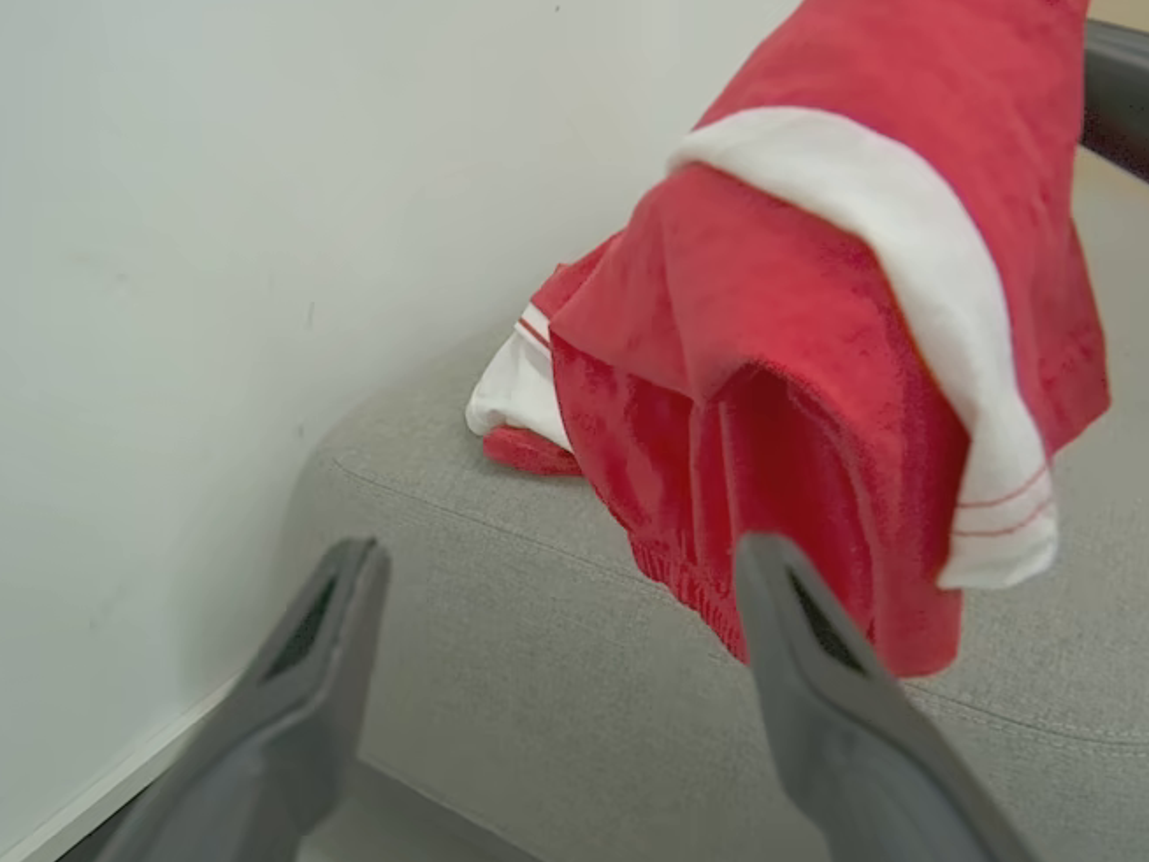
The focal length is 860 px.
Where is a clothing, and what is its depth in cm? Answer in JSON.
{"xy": [824, 336], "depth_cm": 14.8}
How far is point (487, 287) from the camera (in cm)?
88.2
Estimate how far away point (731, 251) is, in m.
0.161
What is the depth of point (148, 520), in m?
0.611
